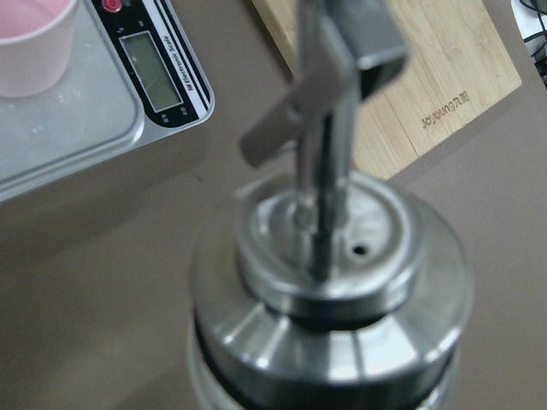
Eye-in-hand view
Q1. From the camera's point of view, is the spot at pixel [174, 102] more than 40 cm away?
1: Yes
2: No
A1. 2

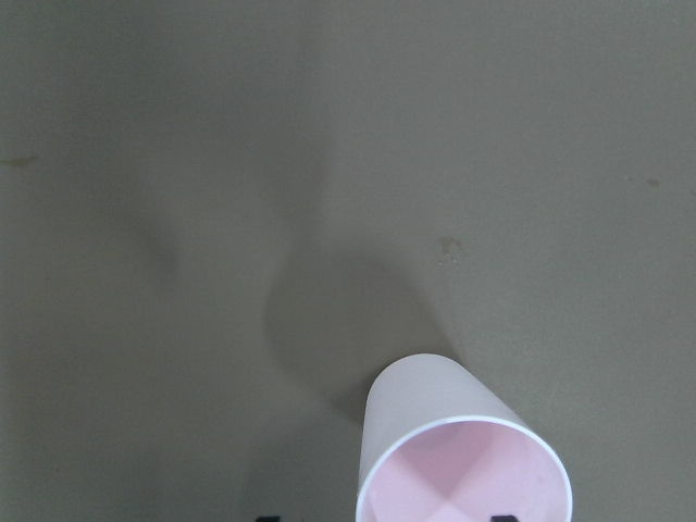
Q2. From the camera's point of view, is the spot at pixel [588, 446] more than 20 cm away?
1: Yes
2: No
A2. 1

